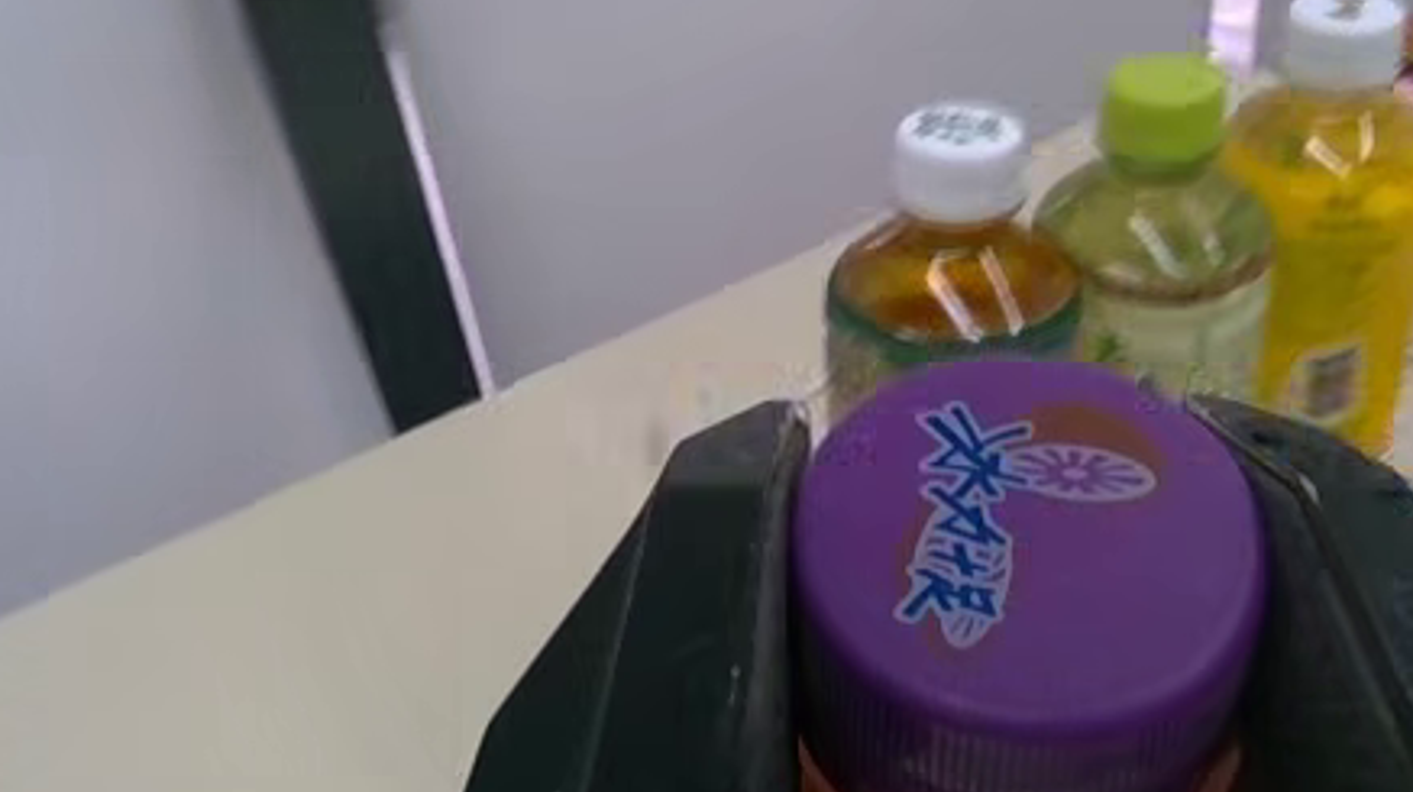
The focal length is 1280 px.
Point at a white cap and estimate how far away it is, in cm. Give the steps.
Position in the image: (958, 163)
Endpoints: (894, 163), (1023, 163)
Size in pixels = 1023 - 894 = 129 px
Physical size ≈ 2.9 cm
Depth = focal length × physical size / size in pixels = 1280 × 2.9 / 129 = 28.8 cm
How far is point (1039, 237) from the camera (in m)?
0.304
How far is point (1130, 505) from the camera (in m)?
0.081
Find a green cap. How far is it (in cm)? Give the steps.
Position in the image: (1159, 117)
Endpoints: (1104, 108), (1223, 108)
Size in pixels = 1223 - 1104 = 119 px
Physical size ≈ 2.8 cm
Depth = focal length × physical size / size in pixels = 1280 × 2.8 / 119 = 30.1 cm
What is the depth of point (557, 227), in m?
0.848
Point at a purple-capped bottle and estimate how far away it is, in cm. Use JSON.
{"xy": [1029, 544], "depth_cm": 7.9}
